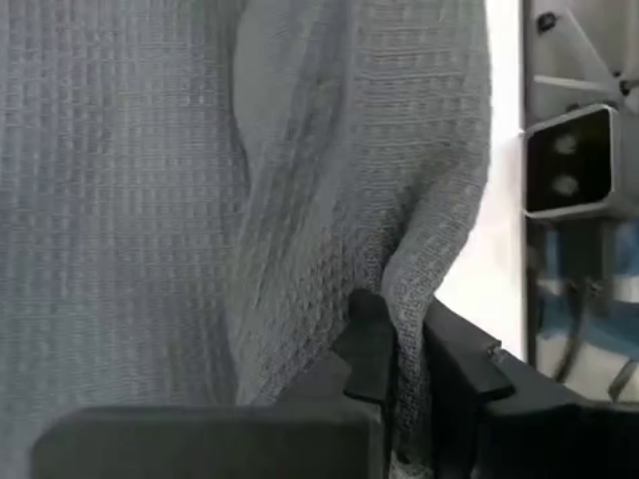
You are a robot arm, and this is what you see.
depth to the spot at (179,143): 0.134 metres
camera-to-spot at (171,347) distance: 0.126 metres
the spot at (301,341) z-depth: 0.101 metres
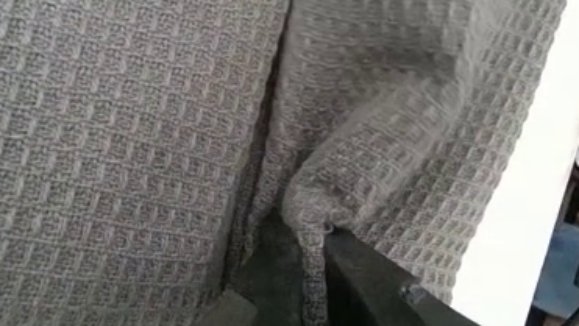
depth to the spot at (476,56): 0.113 metres
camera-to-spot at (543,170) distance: 0.185 metres
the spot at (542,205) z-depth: 0.187 metres
